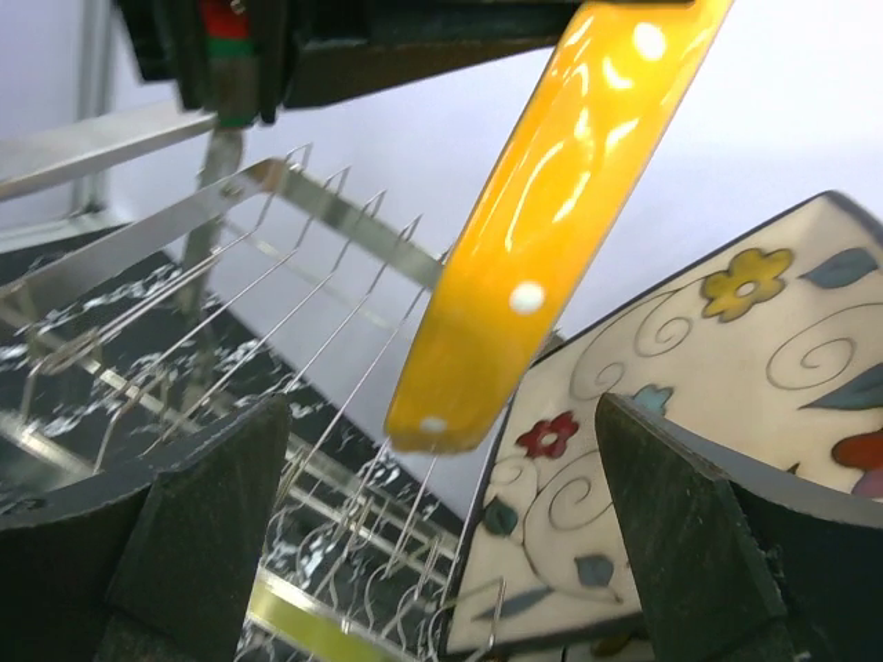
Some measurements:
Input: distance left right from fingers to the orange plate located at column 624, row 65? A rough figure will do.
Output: Right 34 millimeters.
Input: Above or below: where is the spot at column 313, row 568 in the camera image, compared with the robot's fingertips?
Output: Below.
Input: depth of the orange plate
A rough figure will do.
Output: 97 millimeters.
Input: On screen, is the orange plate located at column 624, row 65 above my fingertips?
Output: Yes.
